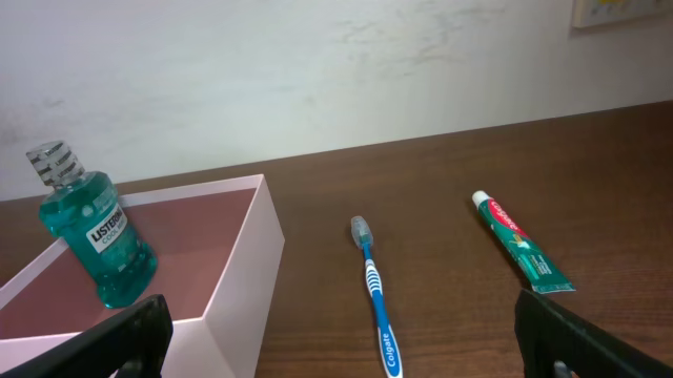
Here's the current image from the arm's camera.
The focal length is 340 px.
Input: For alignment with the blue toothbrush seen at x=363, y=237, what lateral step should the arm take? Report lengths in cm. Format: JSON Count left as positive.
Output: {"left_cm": -3.0}
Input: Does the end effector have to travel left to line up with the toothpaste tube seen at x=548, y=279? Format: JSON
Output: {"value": false}
